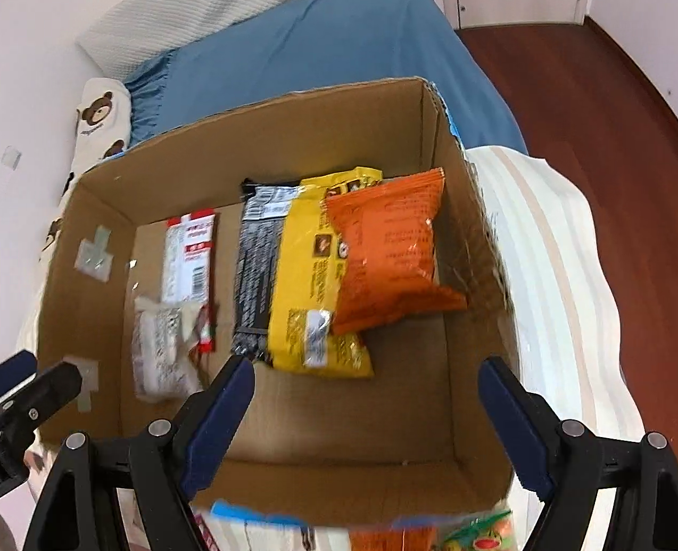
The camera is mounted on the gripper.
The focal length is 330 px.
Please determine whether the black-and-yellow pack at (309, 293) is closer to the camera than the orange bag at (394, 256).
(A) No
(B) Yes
(A)
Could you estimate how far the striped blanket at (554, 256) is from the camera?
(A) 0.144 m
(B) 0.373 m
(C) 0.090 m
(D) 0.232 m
(D)
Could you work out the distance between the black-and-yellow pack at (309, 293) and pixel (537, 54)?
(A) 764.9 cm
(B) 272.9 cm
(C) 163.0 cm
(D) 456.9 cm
(C)
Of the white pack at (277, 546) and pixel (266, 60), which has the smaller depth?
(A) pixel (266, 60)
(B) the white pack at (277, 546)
(B)
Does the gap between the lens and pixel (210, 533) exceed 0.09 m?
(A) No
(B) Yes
(B)
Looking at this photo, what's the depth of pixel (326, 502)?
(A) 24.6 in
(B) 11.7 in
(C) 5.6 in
(C)
